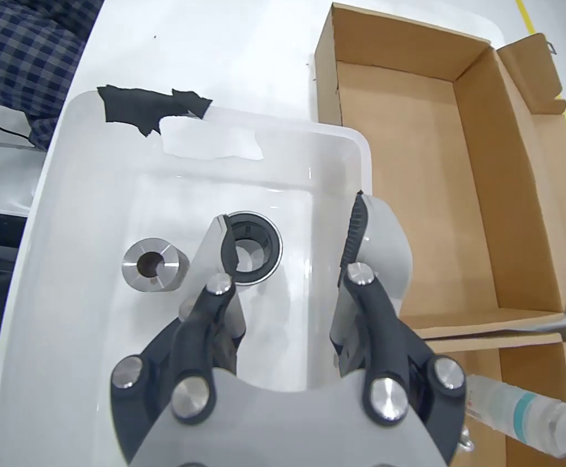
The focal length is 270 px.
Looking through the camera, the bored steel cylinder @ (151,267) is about 20.0 centimetres away.
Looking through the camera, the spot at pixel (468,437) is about 24.5 centimetres away.
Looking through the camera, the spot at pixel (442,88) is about 33.0 centimetres away.
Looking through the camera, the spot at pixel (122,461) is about 20.8 centimetres away.
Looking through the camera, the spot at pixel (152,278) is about 18.9 centimetres away.
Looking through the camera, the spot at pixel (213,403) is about 5.9 centimetres away.
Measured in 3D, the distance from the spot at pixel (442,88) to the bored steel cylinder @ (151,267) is 40.9 centimetres.
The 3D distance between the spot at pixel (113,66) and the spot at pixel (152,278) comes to 24.0 centimetres.
